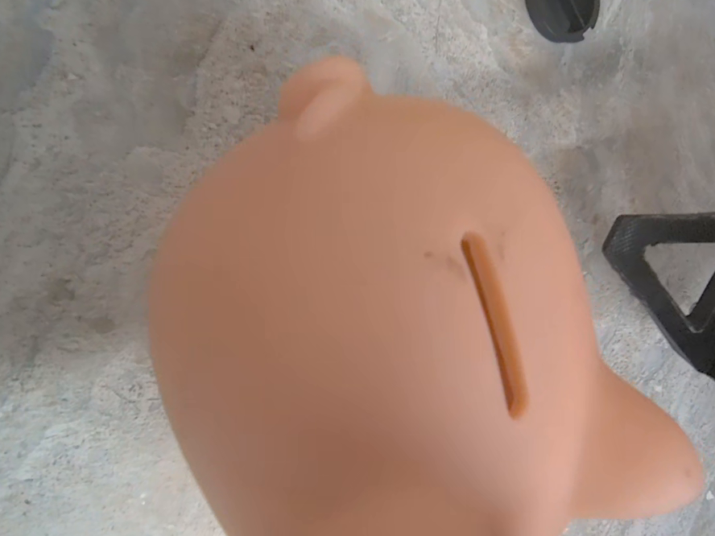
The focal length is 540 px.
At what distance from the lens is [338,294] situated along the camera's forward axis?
8.9 cm

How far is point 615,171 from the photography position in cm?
23.6

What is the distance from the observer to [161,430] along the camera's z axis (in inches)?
6.43

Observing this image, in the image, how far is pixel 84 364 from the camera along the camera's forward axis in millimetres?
156

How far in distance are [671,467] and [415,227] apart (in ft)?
0.222

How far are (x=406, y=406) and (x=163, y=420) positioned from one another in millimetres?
103

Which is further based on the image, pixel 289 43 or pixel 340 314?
pixel 289 43

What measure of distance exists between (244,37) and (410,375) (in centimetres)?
12.5

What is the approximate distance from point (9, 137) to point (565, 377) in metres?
0.145

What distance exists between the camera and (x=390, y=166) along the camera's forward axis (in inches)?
3.80

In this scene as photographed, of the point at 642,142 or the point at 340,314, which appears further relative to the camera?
the point at 642,142

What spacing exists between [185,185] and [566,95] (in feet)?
0.510

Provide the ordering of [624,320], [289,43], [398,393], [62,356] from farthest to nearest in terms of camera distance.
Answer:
[624,320] → [289,43] → [62,356] → [398,393]

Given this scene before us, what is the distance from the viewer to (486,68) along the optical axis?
0.677ft

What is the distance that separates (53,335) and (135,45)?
0.252 feet

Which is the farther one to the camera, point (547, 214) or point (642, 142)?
point (642, 142)

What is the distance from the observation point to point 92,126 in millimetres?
157

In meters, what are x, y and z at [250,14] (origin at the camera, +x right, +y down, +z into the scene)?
(-0.031, -0.071, 0.172)

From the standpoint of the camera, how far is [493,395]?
88 mm

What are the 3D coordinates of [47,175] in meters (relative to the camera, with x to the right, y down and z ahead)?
(-0.079, -0.022, 0.153)

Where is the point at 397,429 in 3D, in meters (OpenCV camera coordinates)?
(0.007, 0.025, 0.086)

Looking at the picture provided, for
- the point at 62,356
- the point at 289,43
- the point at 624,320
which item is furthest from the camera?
the point at 624,320

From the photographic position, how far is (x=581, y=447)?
0.317 feet
